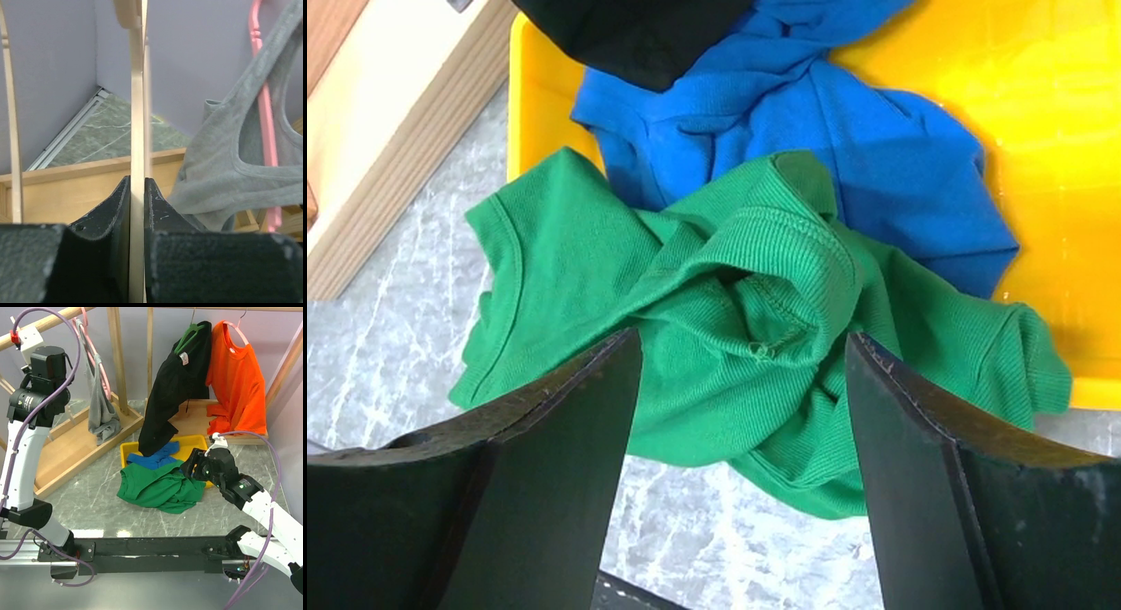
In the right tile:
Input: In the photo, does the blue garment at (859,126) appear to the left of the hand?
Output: no
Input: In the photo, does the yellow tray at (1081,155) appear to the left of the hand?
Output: no
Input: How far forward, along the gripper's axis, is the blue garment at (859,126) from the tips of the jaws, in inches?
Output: 6.7
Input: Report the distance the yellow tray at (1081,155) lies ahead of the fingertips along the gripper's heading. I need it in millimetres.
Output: 133
